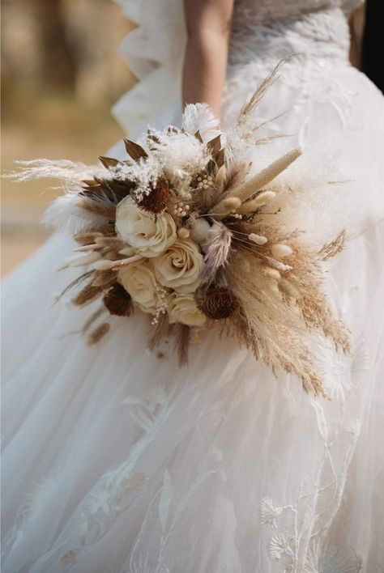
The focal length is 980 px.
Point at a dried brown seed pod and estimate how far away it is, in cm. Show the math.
Location: (217, 303)
Opposite edges: (198, 305), (235, 301)
Apparent size = √((235 − 198)² + (305 − 301)²) = 37 px
Physical size ≈ 4.4 cm
Depth = focal length × physical size ÷ apparent size = 980 × 4.4 ÷ 37 = 116.5 cm
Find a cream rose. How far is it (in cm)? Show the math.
Location: (144, 228)
Opposite edges: (116, 210), (170, 244)
Apparent size = √((170 − 116)² + (244 − 210)²) = 64 px
Physical size ≈ 7.6 cm
Depth = focal length × physical size ÷ apparent size = 980 × 7.6 ÷ 64 = 116.4 cm
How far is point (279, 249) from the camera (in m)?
1.136
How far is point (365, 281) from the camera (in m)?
1.282
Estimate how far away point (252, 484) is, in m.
1.178
